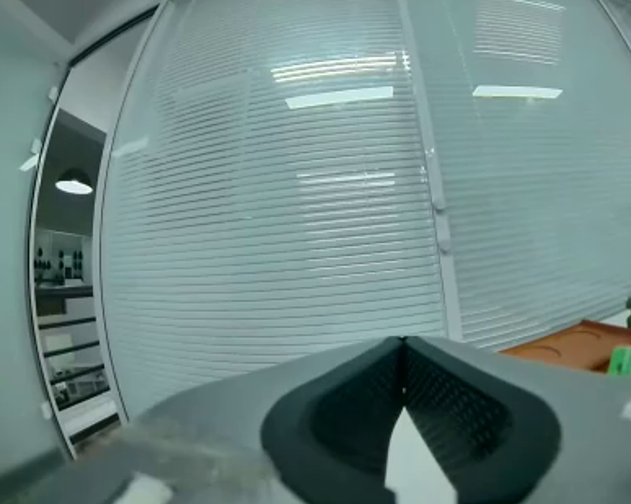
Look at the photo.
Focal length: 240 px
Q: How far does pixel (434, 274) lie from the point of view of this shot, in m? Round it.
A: Close to 0.51 m.
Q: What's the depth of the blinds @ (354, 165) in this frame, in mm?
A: Close to 565 mm.
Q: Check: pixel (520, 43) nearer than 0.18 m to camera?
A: no
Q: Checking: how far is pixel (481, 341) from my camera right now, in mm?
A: The depth is 486 mm.
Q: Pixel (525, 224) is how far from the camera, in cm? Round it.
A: Depth: 45 cm.
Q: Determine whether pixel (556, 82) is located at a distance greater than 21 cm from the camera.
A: yes
